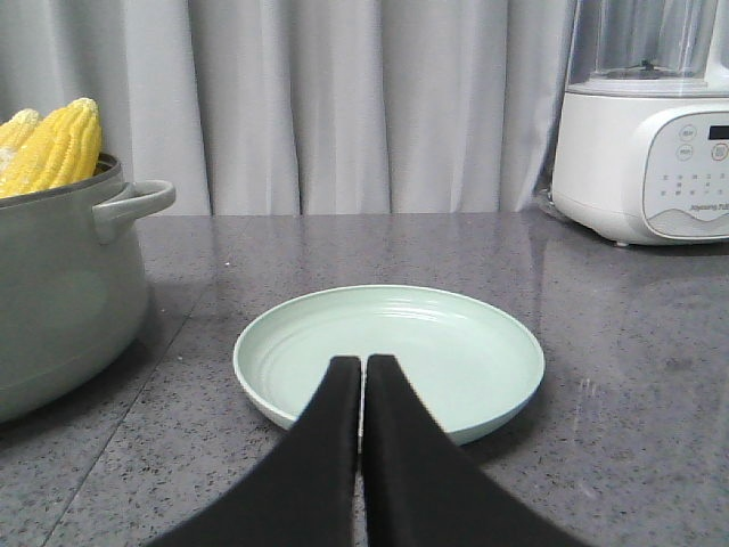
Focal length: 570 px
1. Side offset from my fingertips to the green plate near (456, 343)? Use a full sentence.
For the fingers to line up with the green plate near (456, 343), the hand should shift 2.7 inches to the right.
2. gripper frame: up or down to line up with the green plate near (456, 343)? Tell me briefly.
The gripper should go down.
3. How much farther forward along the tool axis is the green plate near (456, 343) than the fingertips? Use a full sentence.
The fingertips would draw level with the green plate near (456, 343) after a forward move of 10.1 inches.
